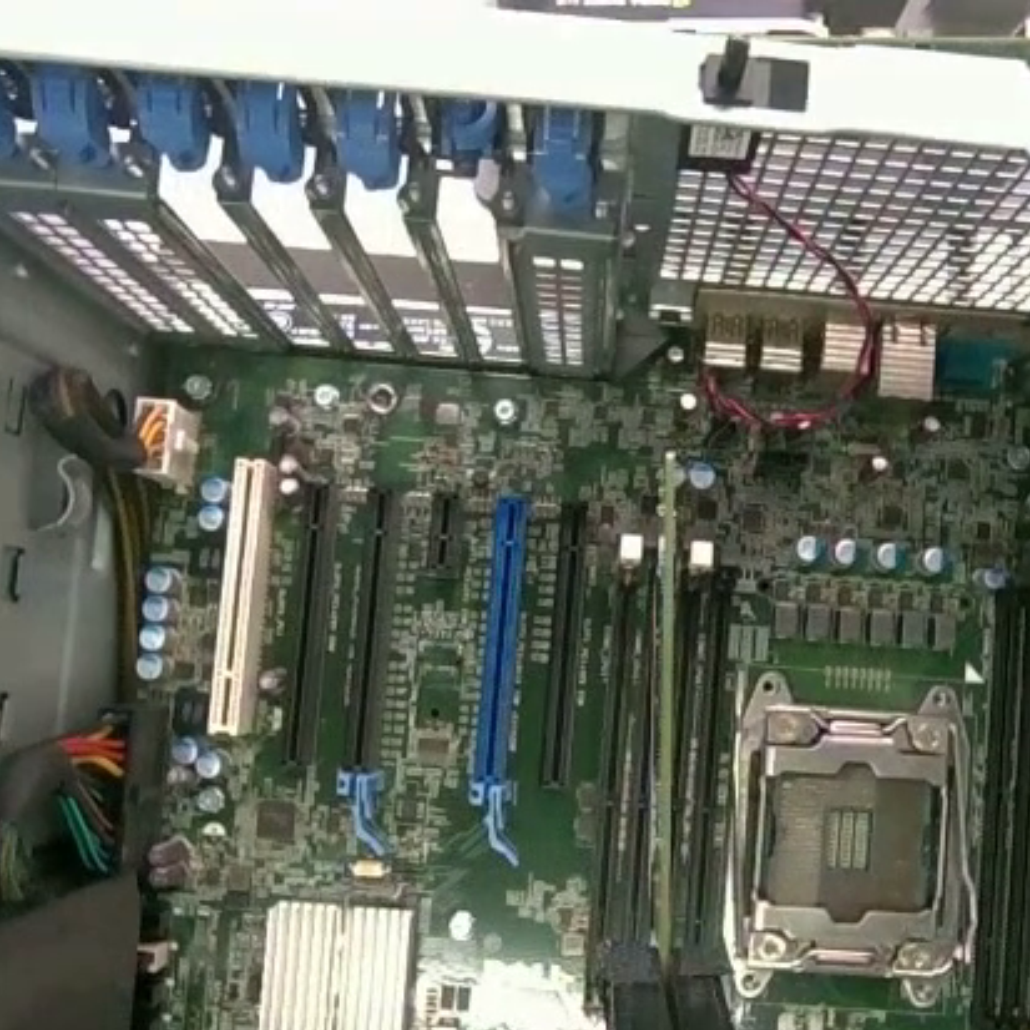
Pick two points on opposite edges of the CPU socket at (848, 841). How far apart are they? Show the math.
True size ≈ 8.4 cm
Endpoints: (843, 709), (853, 973)
Size in the image = sqrt((853 - 843)^2 + (973 - 709)^2) = 264 px
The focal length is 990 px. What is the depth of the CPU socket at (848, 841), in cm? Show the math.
Depth = focal length * true size / size in the image = 990 * 8.4 / 264 = 31.5 cm
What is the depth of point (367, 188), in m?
0.21
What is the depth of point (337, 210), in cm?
21.5
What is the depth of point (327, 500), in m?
0.31
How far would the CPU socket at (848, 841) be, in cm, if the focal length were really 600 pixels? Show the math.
Depth = focal length * true size / size in the image = 600 * 8.4 / 264 = 19.1 cm
